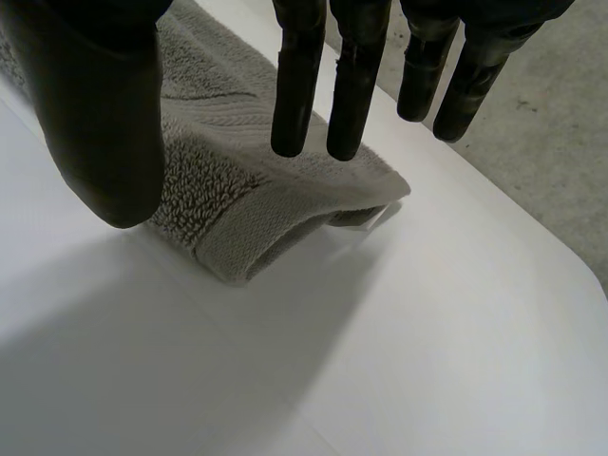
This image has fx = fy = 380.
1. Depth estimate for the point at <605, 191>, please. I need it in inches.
20.1 in.
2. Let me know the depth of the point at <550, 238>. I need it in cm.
51.8 cm.
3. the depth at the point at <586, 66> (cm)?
47.7 cm.
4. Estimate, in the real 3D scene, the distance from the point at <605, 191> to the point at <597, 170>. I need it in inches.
1.2 in.
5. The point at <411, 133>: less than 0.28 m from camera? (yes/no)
No.
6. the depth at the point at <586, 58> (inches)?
18.7 in.
